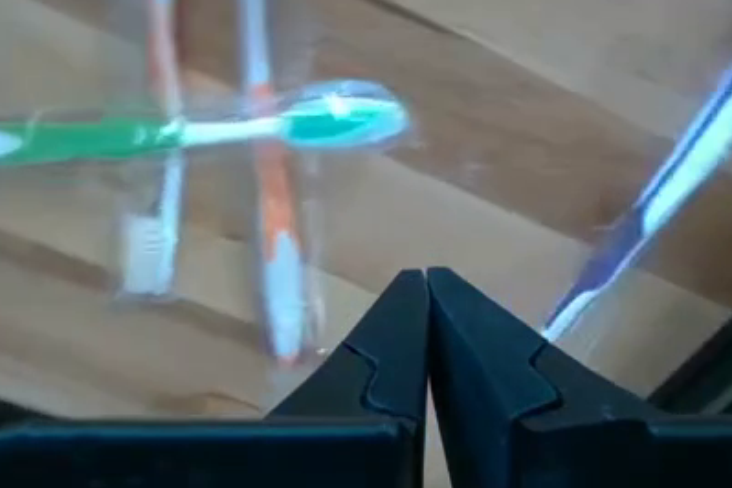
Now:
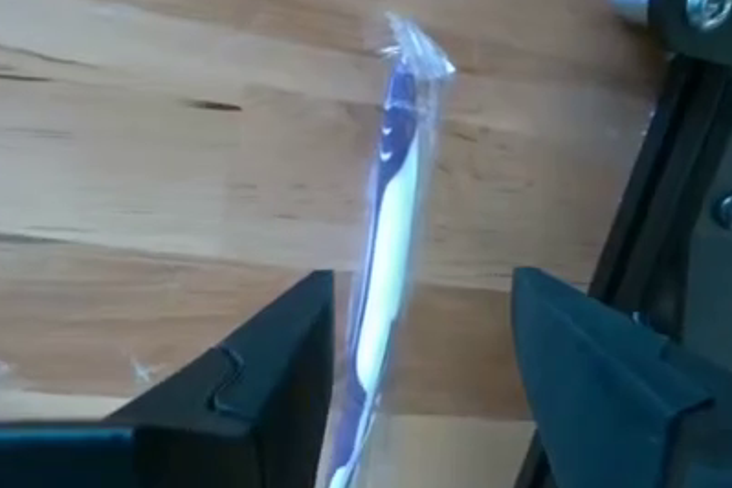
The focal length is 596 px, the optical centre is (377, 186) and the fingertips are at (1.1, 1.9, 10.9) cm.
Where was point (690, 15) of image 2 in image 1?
out of view
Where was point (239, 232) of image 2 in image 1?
[603, 77]
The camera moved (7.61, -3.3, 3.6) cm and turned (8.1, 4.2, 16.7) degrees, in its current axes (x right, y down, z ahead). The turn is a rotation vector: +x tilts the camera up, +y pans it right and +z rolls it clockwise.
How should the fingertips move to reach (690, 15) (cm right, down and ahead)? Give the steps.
Match in image 1: out of view, so can't triangulate
Depth by eye ~ 10.9 cm
Right of the camera = (x - centre x) * depth / focal length = (690 - 377) * 10.9 / 596 = 5.7 cm
Down from the camera = (y - centre y) * depth / focal length = (15 - 186) * 10.9 / 596 = -3.1 cm
From the fingertips = (right, down, depth) - fingertips = (5.7, -3.1, 10.9) - (1.1, 1.9, 10.9) = (4.6, -5.0, 0.0) cm
Would the fingertips close on that exact spot? no
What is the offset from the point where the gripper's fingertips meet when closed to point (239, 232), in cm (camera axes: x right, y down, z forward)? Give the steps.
Match in image 1: (603, 77)
Lens distortion: small
Corrected for the turn = (603, 77) rotated by (-8.1, -4.2, -16.7) degrees = (524, 112)
Shift in x = 524 - 239 = 285 px
Pixels from centre = 524 - 377 = 147 px
Depth = (focal length * move right - pixels from centre * move ahead) / shift = (596 * 7.61 - 147 * 3.6) / 285 = (4535.56 - 529.2) / 285 = 4006.36 / 285 = 14.1 cm
Right of the camera = (x - centre x) * depth / focal length = (239 - 377) * 14.1 / 596 = -3.3 cm
Down from the camera = (y - centre y) * depth / focal length = (232 - 186) * 14.1 / 596 = 1.1 cm
From the fingertips = (right, down, depth) - fingertips = (-3.3, 1.1, 14.1) - (1.1, 1.9, 10.9) = (-4.4, -0.8, 3.2) cm
Would the fingertips close on that exact spot? no
